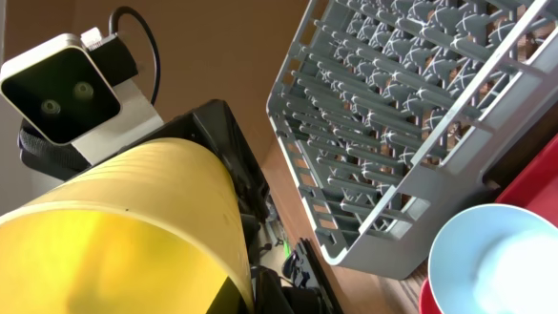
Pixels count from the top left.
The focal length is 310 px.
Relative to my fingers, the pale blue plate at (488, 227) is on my right.
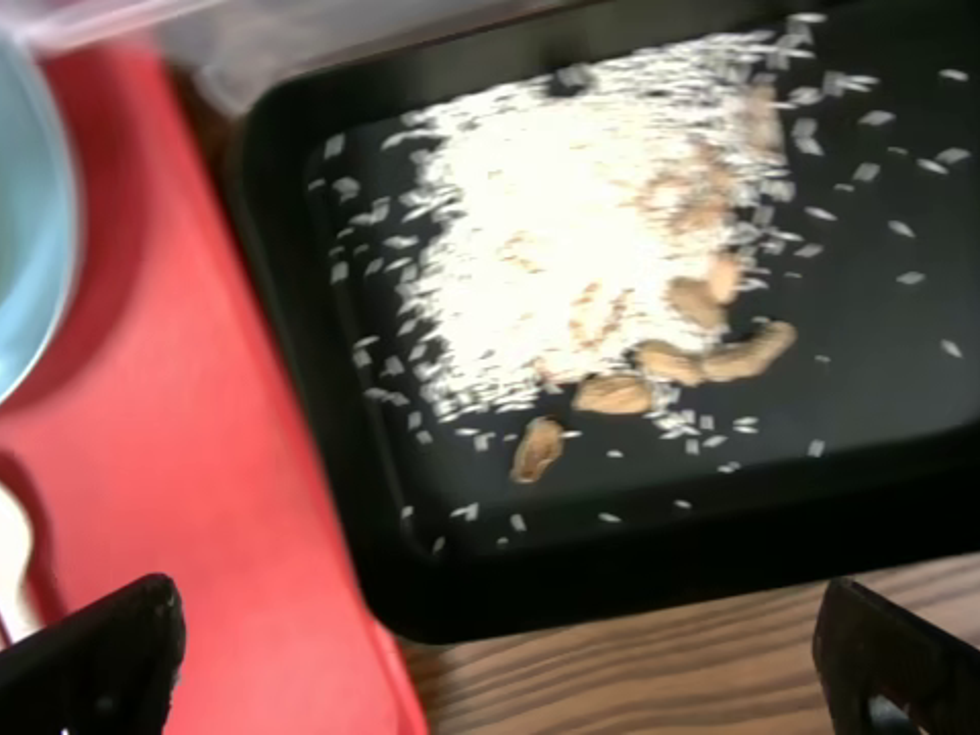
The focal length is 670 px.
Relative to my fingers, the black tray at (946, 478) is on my right.
